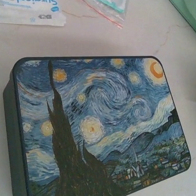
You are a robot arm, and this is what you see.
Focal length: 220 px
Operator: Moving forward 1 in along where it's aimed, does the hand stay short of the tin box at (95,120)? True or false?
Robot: True.
